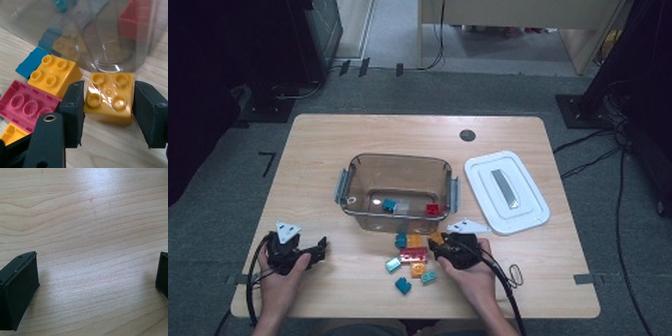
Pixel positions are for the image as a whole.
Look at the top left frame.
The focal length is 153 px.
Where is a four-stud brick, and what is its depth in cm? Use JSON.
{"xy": [109, 98], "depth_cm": 8.5}
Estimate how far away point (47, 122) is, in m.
0.065
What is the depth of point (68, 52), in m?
0.119
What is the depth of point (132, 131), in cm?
10.6
